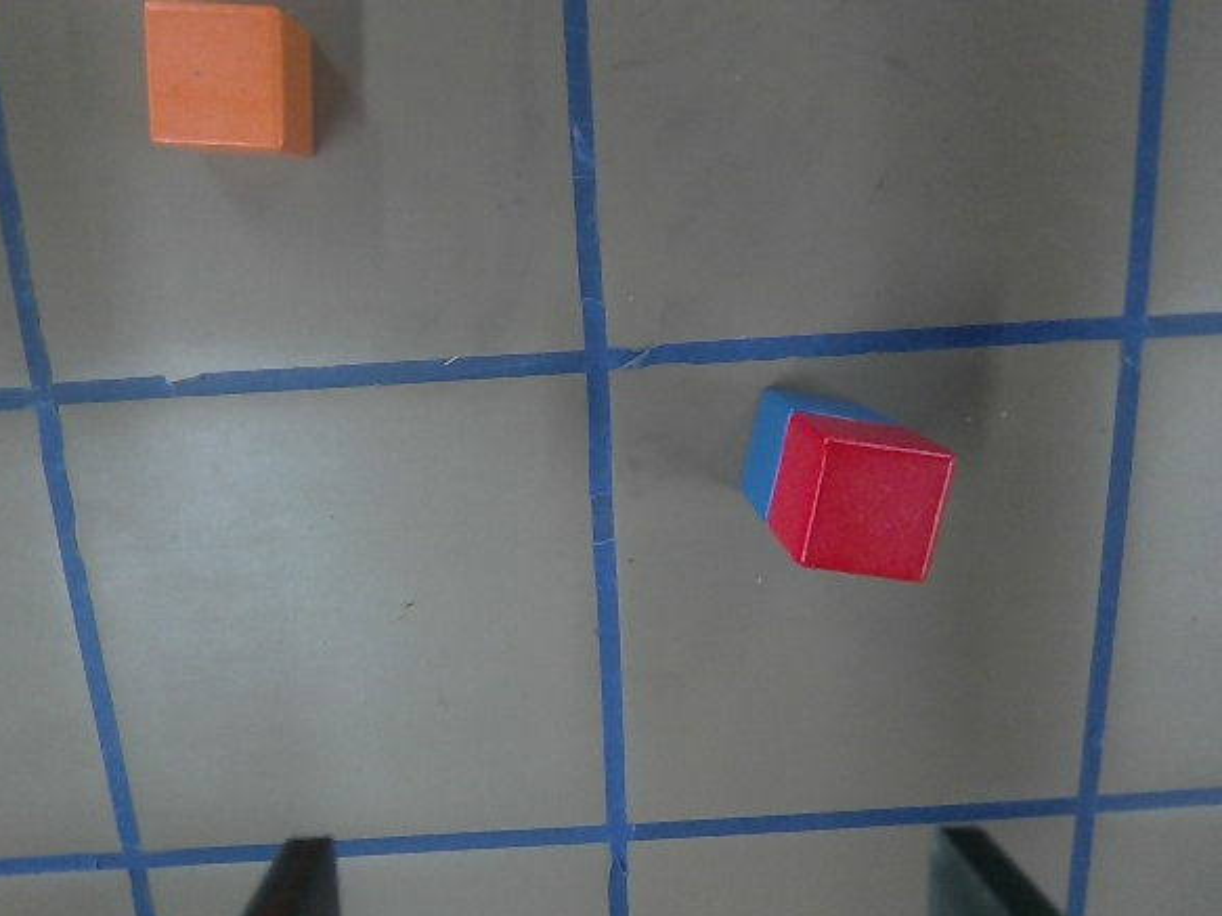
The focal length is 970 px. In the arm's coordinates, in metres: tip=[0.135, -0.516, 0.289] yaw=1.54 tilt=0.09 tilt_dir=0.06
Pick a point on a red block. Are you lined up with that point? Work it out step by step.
Red block: pixel (860, 491)
Where the gripper would land: (577, 504)
Error right in the picture ~ 0.098 m
Error up in the picture ~ 0.022 m
Picture right, in the arm's axes = (cos(yaw), sin(yaw)) = (cos(1.54), sin(1.54)) = (0.031, 1.000)
Picture up, in the arm's axes = (-sin(yaw), cos(yaw)) = (-1.000, 0.031)
Move = error right * picture right + error up * picture up = 0.098 * (0.031, 1.000) + 0.022 * (-1.000, 0.031) = (-0.019, 0.099) m
Goal = tip + move = (0.135, -0.516) + (-0.019, 0.099) = (0.116, -0.417) m
Distance to move = sqrt((-0.019)**2 + 0.099**2) = 0.101 m
Lined up (within 0.02 m)? 0.101 >= 0.02, so no
